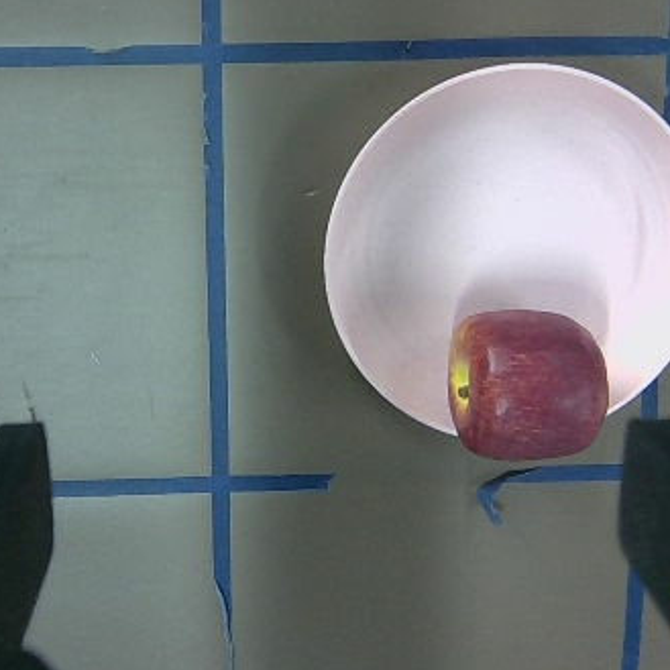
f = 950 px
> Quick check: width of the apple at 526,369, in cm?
about 7.4 centimeters
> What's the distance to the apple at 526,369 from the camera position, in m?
about 0.439 meters
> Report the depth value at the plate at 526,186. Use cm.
about 49.0 centimeters
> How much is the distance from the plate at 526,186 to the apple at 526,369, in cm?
about 10.1 centimeters
